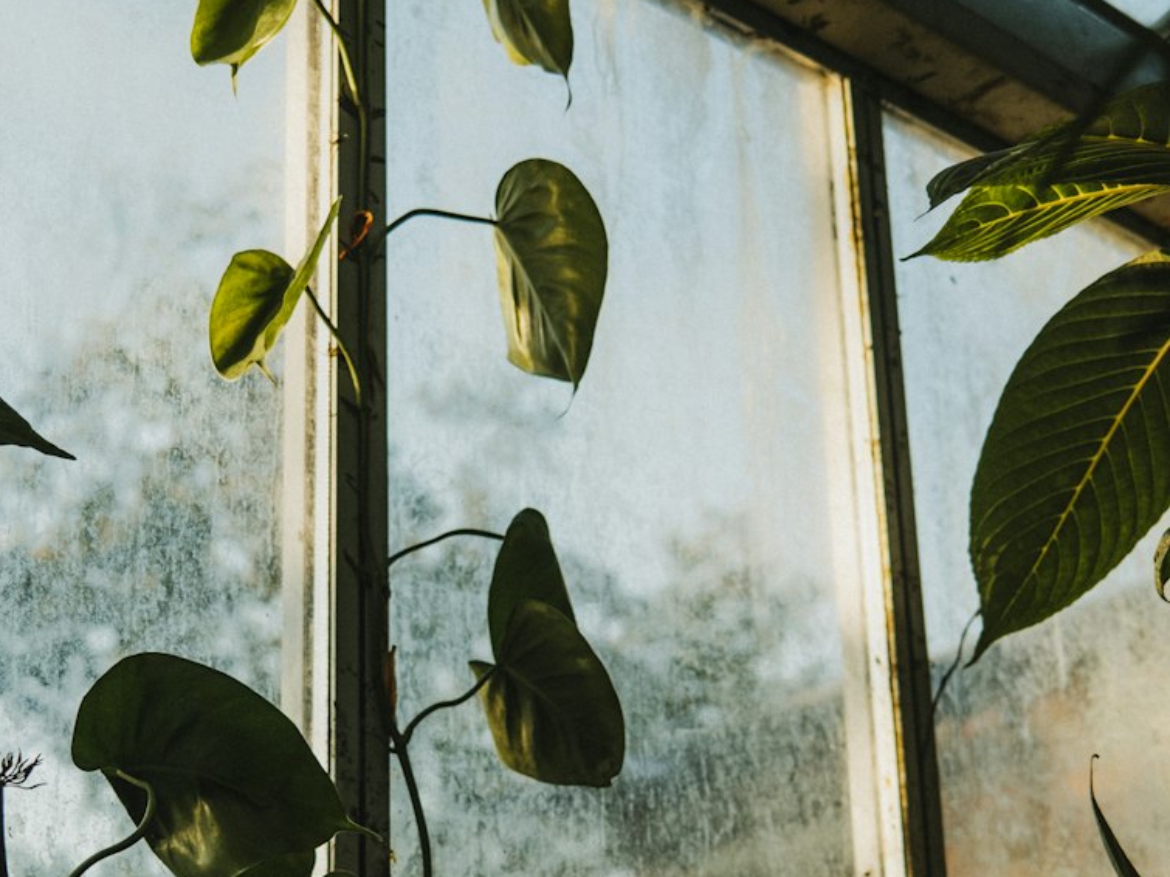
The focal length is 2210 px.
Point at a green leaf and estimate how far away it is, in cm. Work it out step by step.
Position in the image: (205, 766)
Edge pixels: (90, 687), (321, 845)
Size in pixels = √((321 − 90)² + (845 − 687)²) = 280 px
Real size ≈ 17.0 cm
Distance from the camera = focal length × real size / size in pixels = 2210 × 17.0 / 280 = 134.2 cm
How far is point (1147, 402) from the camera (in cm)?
135.5
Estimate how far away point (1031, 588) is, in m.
1.364
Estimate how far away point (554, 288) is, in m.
1.981
